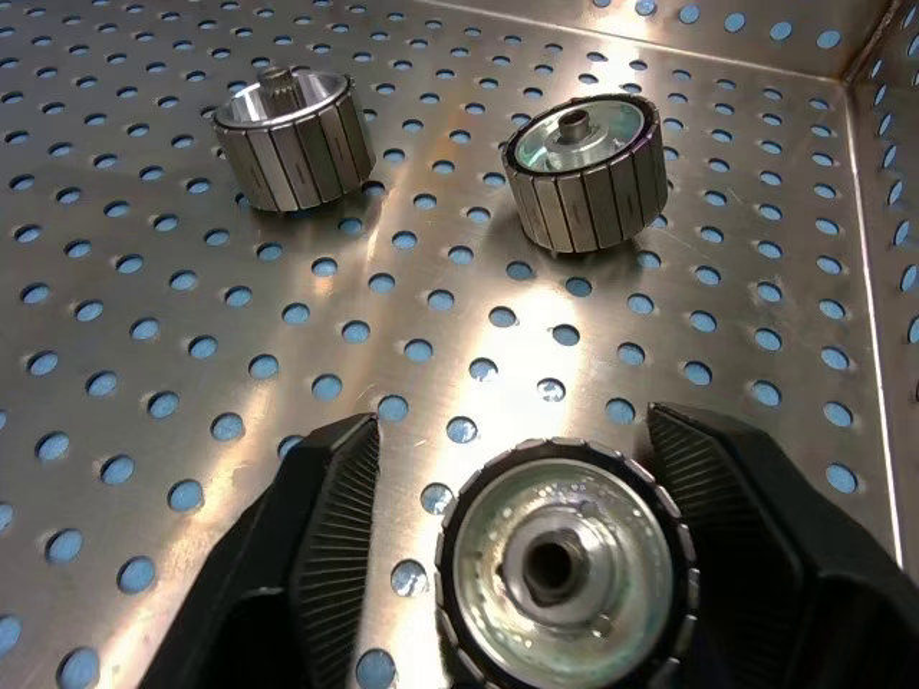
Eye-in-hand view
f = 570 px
[request] What does the metal roller at pixel [297, 151] measure across, in mm?
[reply] ~37 millimetres
[request] At what distance from the camera does the metal roller at pixel [297, 151] appear, in mm?
[reply] ~145 millimetres
